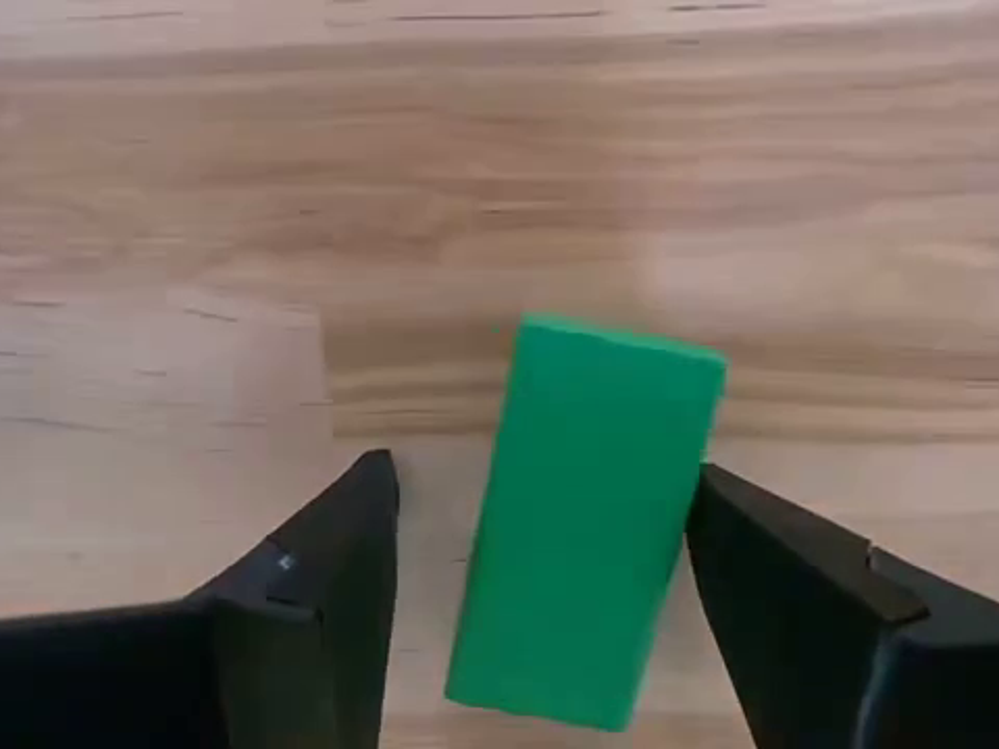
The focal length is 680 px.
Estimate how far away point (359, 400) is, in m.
0.10
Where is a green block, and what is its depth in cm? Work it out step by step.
Location: (612, 392)
Endpoints: (484, 504), (679, 546)
Size in the image = √((679 - 484)² + (546 - 504)²) = 199 px
Real size ≈ 2.8 cm
Depth = focal length · real size / size in the image = 680 · 2.8 / 199 = 9.6 cm
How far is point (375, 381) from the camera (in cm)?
10.4
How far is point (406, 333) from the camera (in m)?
0.10
